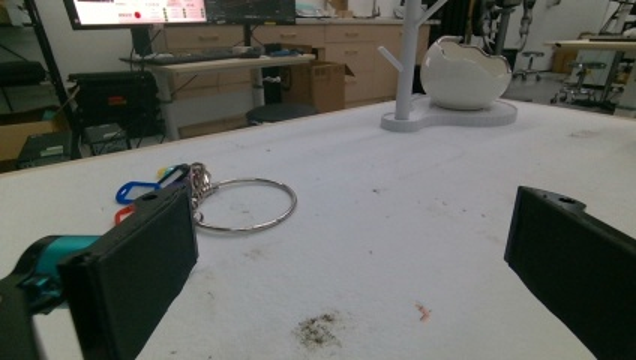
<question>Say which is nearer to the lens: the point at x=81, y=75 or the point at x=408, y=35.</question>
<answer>Of the point at x=81, y=75 and the point at x=408, y=35, the shallower in depth is the point at x=408, y=35.</answer>
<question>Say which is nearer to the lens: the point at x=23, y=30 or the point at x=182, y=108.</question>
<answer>Of the point at x=23, y=30 and the point at x=182, y=108, the shallower in depth is the point at x=182, y=108.</answer>
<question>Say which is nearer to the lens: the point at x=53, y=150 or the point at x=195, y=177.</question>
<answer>Of the point at x=53, y=150 and the point at x=195, y=177, the shallower in depth is the point at x=195, y=177.</answer>
